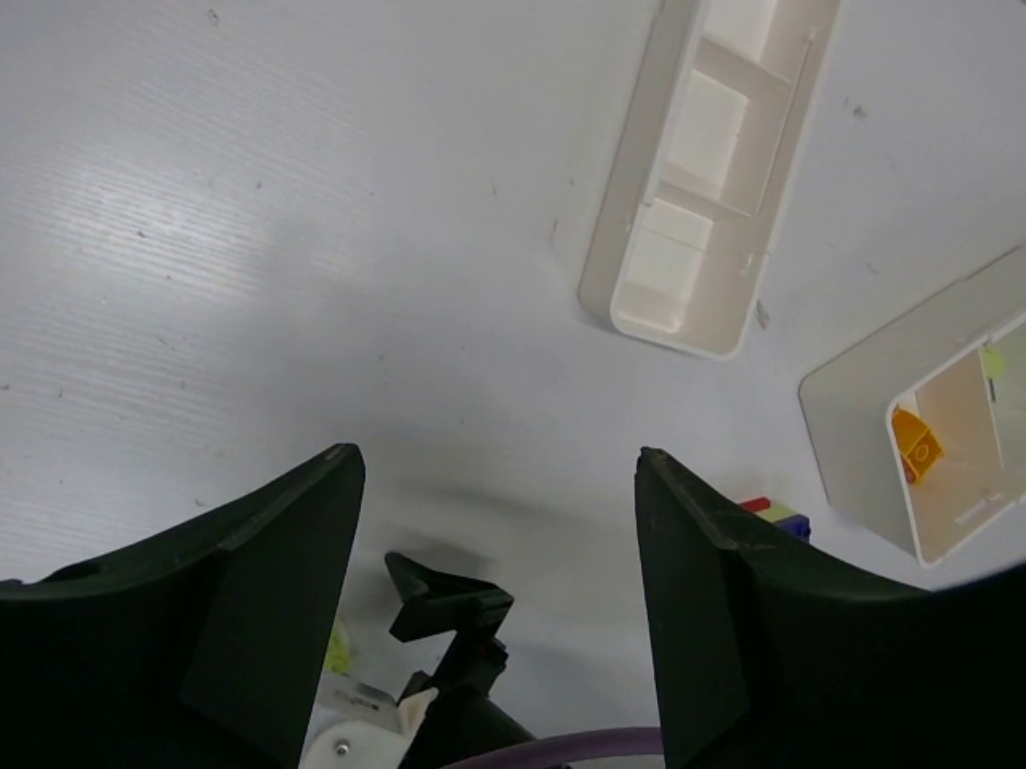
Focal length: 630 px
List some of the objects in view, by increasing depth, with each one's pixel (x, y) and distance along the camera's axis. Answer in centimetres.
white plastic compartment tray: [691, 212]; 42.8 cm
white plastic compartment tray: [957, 359]; 47.9 cm
yellow-green object: [917, 444]; 49.4 cm
yellow-green object: [994, 364]; 52.4 cm

